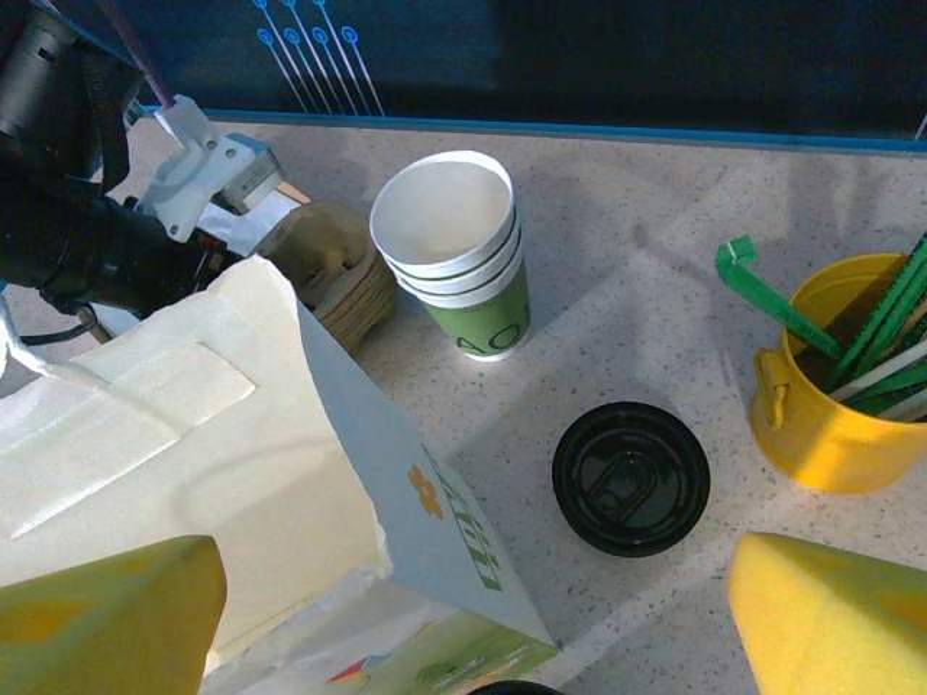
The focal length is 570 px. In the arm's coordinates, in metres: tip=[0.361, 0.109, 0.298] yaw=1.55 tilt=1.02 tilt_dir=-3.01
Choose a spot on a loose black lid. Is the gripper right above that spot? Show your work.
Loose black lid: pixel (630, 479)
Spot straight below the gripper: (589, 655)
Offset right in the picture ≈ 0.036 m
Offset up in the picture ≈ 0.094 m
Picture right, in the arm's axes = (cos(yaw), sin(yaw)) = (cos(1.55), sin(1.55)) = (0.021, 1.000)
Picture up, in the arm's axes = (-sin(yaw), cos(yaw)) = (-1.000, 0.021)
Move = offset right × picture right + offset up × picture up = 0.036 × (0.021, 1.000) + 0.094 × (-1.000, 0.021) = (-0.093, 0.038) m
Goal = tip + move = (0.361, 0.109) + (-0.093, 0.038) = (0.268, 0.147) m
Length of the move = √((-0.093)² + 0.038²) = 0.100 m
Lined up (within 0.02 m)? 0.100 ≥ 0.02, so no
